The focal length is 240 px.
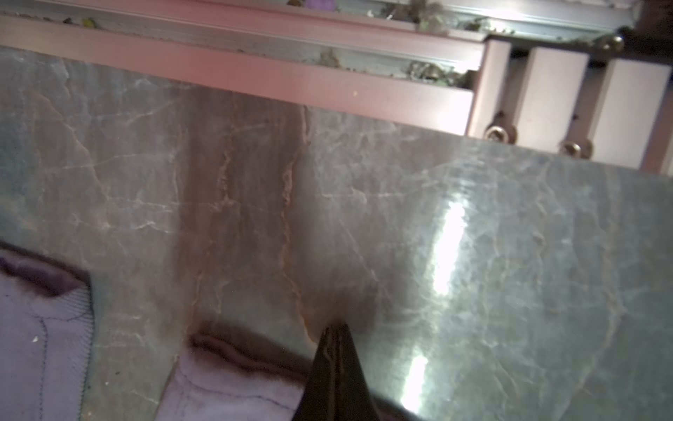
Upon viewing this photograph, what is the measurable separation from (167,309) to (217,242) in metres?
0.039

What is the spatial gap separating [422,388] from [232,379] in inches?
3.04

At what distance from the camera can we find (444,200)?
0.286 feet

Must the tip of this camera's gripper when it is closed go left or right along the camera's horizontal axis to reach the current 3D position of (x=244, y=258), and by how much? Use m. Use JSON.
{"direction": "left", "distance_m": 0.037}

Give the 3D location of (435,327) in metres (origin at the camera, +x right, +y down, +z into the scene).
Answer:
(0.040, 0.044, 0.092)

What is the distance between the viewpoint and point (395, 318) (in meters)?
0.094

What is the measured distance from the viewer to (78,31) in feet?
0.378

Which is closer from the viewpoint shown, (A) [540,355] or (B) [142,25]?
(A) [540,355]

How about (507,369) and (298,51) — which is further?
(298,51)

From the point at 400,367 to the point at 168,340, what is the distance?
103 mm

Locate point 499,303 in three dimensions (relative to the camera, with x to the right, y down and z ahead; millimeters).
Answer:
(63, 34, 89)

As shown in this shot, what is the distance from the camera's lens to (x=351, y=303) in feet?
0.312

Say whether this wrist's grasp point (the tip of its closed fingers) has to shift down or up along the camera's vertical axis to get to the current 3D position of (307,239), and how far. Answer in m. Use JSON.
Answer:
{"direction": "up", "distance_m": 0.039}

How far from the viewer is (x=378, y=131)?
0.088m

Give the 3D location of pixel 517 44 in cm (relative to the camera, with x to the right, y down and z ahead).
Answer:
(7.1, -5.8, 9.0)

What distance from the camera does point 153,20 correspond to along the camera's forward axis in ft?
0.384

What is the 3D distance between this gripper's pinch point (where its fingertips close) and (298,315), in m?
0.017

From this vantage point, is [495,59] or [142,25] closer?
[495,59]

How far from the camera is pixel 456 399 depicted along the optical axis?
0.094m

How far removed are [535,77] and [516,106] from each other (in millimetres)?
11

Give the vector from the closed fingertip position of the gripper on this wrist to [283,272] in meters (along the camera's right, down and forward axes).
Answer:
(-0.021, -0.026, 0.002)

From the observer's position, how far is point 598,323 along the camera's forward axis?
8.5 cm

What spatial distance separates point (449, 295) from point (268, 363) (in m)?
0.080

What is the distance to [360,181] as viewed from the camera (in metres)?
0.090
